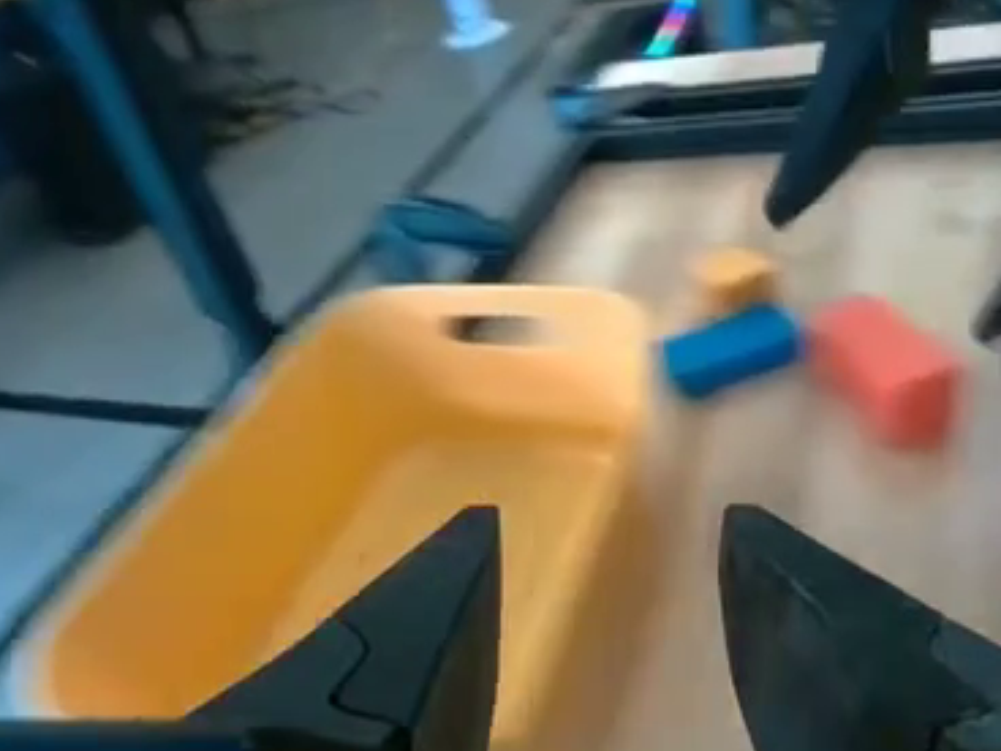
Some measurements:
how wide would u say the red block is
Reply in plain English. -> The width of the red block is 1.5 inches.
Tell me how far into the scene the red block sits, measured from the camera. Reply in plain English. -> In this image, the depth of the red block is roughly 13.2 inches.
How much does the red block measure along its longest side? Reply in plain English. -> Taking its longest dimension, the red block measures about 2.7 inches.
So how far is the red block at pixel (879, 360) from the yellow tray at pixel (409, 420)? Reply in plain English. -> The actual distance between the red block at pixel (879, 360) and the yellow tray at pixel (409, 420) is close to 7.7 inches.
